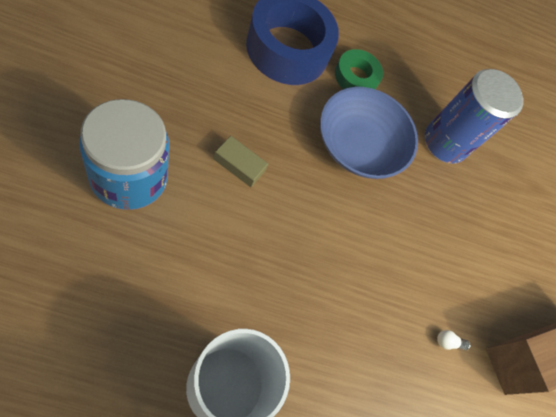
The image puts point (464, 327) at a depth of 57.6 cm.
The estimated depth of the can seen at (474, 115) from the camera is 56.8 cm.
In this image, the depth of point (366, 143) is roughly 63.8 cm.
